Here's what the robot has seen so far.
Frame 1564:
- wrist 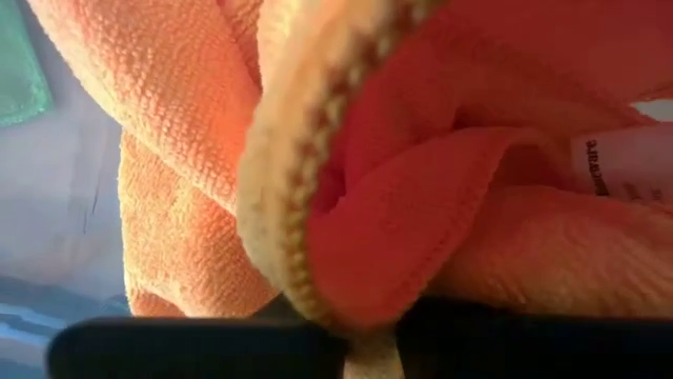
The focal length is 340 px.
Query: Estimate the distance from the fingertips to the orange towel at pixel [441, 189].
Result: 1.6 in
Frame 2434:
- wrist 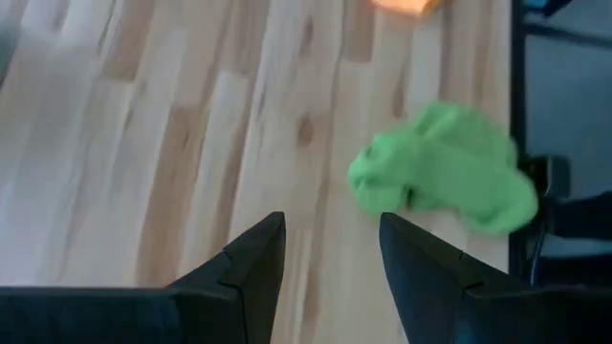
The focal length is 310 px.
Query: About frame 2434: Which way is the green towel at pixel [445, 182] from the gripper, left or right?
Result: right
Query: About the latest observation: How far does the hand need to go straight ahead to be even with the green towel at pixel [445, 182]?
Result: 7.9 in
